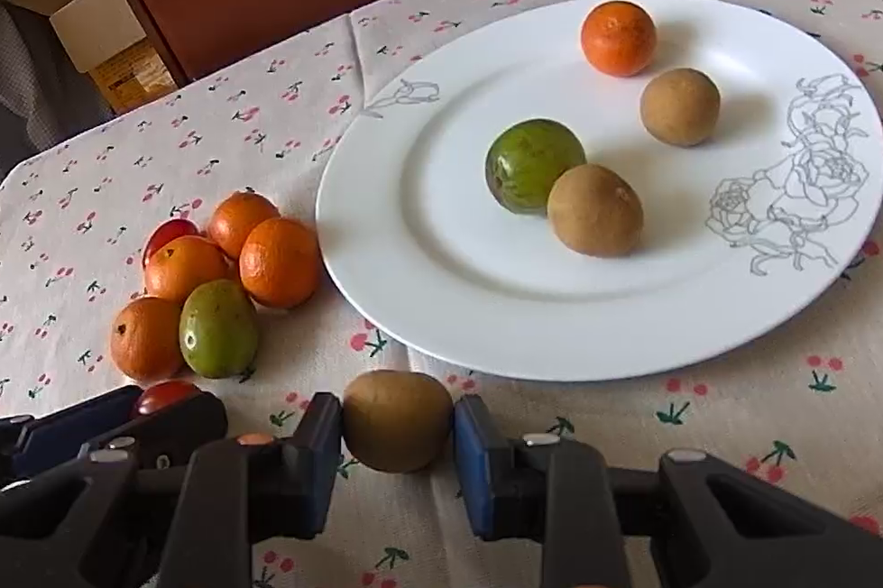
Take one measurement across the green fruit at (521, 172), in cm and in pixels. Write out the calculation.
Actual span ≈ 3.2 cm
Endpoints: (500, 203), (559, 122)
Span in the image = √((559 − 500)² + (203 − 122)²) = 100 px
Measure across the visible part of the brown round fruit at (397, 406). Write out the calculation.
Actual span ≈ 2.3 cm
Endpoints: (394, 474), (399, 370)
Span in the image = √((399 − 394)² + (474 − 370)²) = 104 px
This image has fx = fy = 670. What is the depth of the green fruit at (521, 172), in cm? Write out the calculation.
Depth = focal length × actual span ÷ span in the image = 670 × 3.2 ÷ 100 = 21.4 cm
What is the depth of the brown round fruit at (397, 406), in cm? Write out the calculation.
Depth = focal length × actual span ÷ span in the image = 670 × 2.3 ÷ 104 = 14.8 cm
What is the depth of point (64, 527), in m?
0.067
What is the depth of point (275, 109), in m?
0.349
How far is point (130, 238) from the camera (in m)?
0.312
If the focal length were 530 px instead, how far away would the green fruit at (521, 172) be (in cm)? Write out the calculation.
Depth = focal length × actual span ÷ span in the image = 530 × 3.2 ÷ 100 = 17.0 cm
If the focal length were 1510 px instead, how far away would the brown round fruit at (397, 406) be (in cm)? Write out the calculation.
Depth = focal length × actual span ÷ span in the image = 1510 × 2.3 ÷ 104 = 33.4 cm
